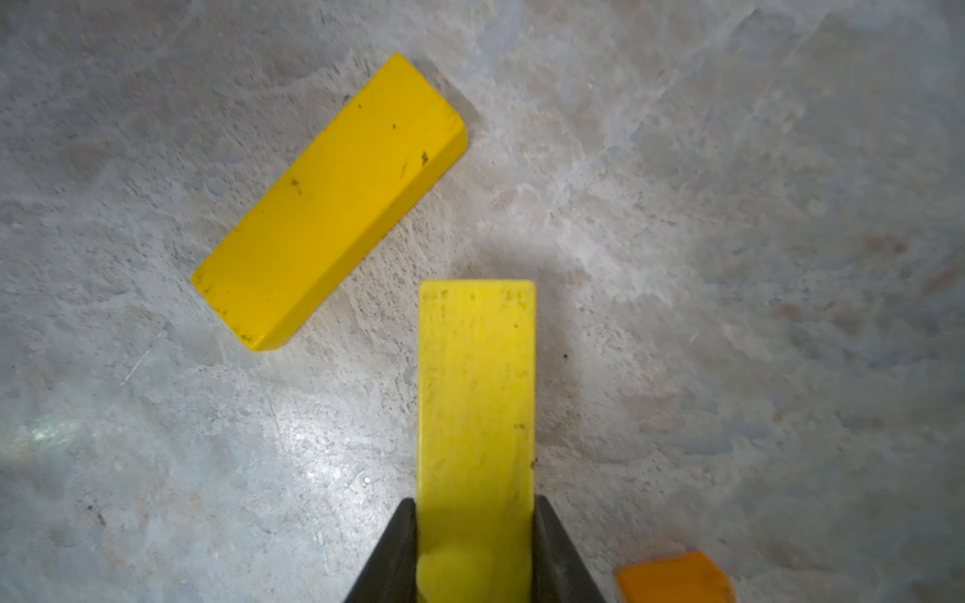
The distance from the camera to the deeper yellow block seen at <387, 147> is 10.4 cm.
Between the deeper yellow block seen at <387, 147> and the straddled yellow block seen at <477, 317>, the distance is 6.0 cm.
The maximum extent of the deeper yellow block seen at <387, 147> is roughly 9.2 cm.
